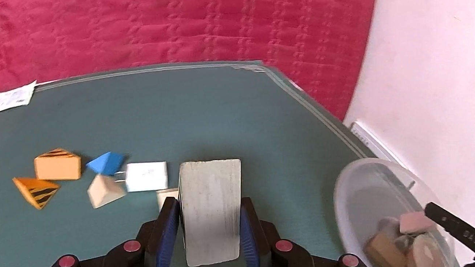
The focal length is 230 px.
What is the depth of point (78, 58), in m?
0.475
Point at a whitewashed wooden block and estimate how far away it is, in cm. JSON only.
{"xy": [211, 209], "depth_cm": 10.8}
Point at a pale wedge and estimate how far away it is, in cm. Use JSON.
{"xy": [105, 195], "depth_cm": 21.9}
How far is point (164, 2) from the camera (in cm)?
47.0
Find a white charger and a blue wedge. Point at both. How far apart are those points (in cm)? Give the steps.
White charger: at (147, 176), depth ~ 23.6 cm
Blue wedge: at (106, 162), depth ~ 23.3 cm
Difference across the image ~ 5.0 cm
Depth difference = 23.6 - 23.3 = 0.3 cm
Total distance = sqrt(difference across the image**2 + depth difference**2) = sqrt(5.0**2 + 0.3**2) = 5.0 cm
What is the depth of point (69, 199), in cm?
22.1
